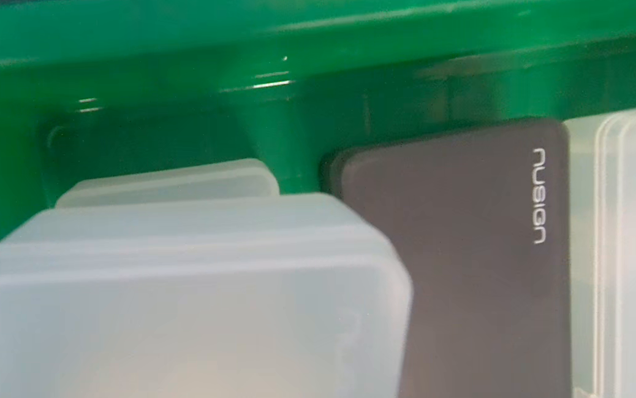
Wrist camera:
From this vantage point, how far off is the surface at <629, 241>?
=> 15.9 cm.
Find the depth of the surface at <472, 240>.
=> 13.9 cm.
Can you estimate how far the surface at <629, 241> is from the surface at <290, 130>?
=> 11.0 cm.
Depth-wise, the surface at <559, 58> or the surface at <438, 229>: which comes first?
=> The surface at <438, 229>.
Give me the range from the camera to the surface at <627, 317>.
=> 16.4 cm.
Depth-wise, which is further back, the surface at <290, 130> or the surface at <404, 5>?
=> The surface at <290, 130>.
